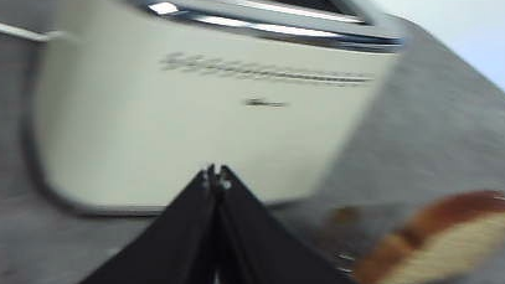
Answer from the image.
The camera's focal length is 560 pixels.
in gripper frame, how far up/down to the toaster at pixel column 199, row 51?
Down 3.5 cm
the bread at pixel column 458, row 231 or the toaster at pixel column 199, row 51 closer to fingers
The toaster
